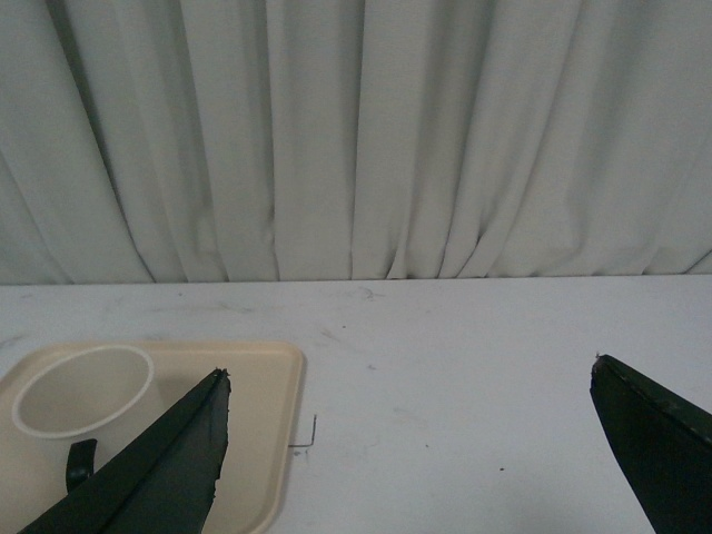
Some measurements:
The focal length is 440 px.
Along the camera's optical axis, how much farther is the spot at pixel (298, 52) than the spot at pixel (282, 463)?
Roughly 0.079 m.
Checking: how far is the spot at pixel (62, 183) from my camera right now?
Roughly 0.528 m.
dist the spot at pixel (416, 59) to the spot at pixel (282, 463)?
Roughly 0.403 m.
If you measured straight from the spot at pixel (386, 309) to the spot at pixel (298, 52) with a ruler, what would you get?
Roughly 0.320 m.
